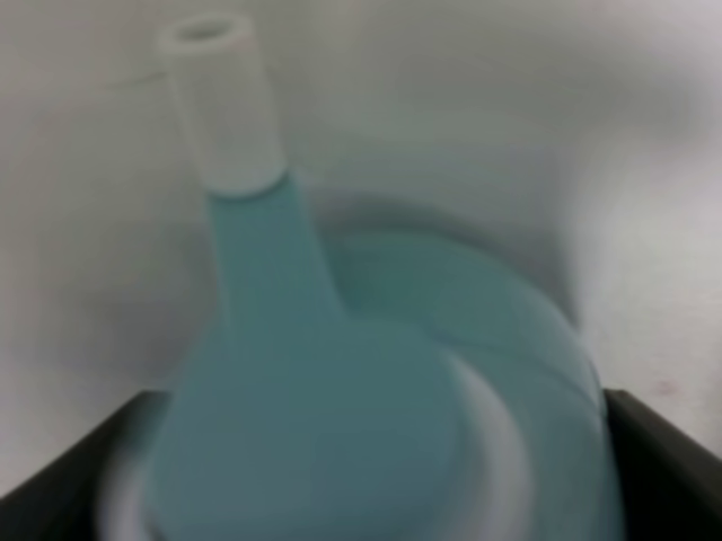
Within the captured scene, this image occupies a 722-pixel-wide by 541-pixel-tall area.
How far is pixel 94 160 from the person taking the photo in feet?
0.37

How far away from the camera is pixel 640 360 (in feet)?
0.39

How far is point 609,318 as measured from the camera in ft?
0.37

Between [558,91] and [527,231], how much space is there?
2.3 cm

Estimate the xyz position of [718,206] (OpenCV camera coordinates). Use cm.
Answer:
(5.2, -1.0, 9.9)

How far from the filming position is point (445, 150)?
0.10 metres

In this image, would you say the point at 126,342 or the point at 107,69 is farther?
the point at 126,342

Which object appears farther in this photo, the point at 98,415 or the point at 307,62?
the point at 98,415

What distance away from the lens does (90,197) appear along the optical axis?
0.380 ft

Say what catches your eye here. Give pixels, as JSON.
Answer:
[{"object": "teal sharpener", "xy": [384, 373]}]

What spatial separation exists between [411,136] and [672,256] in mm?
44

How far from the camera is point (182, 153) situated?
0.11 m

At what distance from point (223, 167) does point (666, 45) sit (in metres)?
0.07

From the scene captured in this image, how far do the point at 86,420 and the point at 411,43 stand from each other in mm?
109

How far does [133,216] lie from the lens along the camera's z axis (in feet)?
0.39

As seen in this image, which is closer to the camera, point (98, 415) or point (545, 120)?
point (545, 120)

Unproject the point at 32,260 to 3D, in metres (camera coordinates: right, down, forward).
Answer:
(-0.059, -0.003, 0.125)

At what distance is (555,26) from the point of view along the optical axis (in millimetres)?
88
